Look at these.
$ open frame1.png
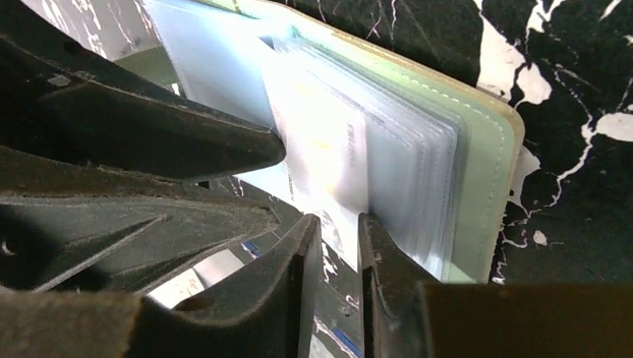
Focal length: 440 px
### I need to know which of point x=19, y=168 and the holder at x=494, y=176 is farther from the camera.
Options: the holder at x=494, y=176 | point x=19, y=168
point x=19, y=168

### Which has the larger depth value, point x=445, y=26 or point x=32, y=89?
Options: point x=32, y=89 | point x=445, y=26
point x=32, y=89

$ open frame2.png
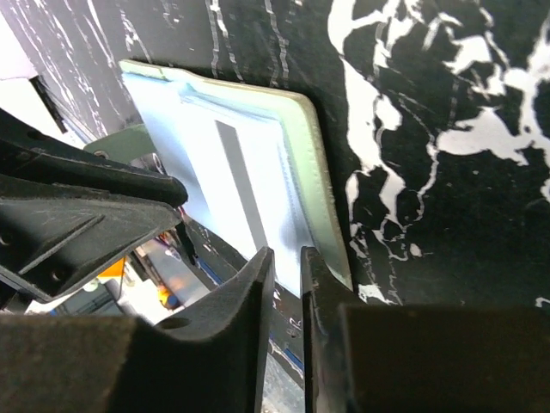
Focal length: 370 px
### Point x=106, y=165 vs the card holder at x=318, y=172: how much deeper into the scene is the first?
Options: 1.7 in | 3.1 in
3.1 in

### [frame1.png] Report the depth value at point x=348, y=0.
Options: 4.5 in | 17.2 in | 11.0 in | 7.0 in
4.5 in

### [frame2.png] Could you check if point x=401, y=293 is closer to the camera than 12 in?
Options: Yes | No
Yes

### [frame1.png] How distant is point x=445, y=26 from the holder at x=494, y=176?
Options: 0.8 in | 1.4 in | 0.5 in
1.4 in

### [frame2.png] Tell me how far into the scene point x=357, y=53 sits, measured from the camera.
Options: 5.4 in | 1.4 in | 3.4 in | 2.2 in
3.4 in

